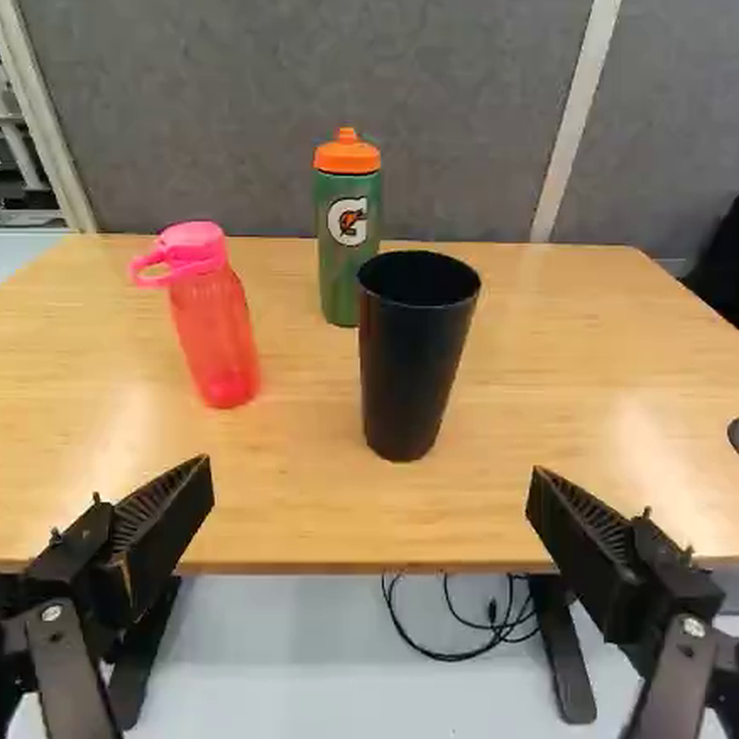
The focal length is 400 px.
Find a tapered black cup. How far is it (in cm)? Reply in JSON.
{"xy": [411, 366], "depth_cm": 29.2}
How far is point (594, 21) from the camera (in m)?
0.580
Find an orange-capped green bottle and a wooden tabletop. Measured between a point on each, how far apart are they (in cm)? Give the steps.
Orange-capped green bottle: at (344, 254), depth ≈ 46.9 cm
Wooden tabletop: at (49, 366), depth ≈ 46.3 cm
Offset in the image plane ≈ 36.5 cm
Depth offset = 46.9 - 46.3 = 0.6 cm
Straight-line distance = sqrt(offset in the image plane^2 + depth offset^2) = sqrt(36.5^2 + 0.6^2) = 36.5 cm
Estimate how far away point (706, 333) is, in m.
0.552
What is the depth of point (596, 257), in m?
0.732
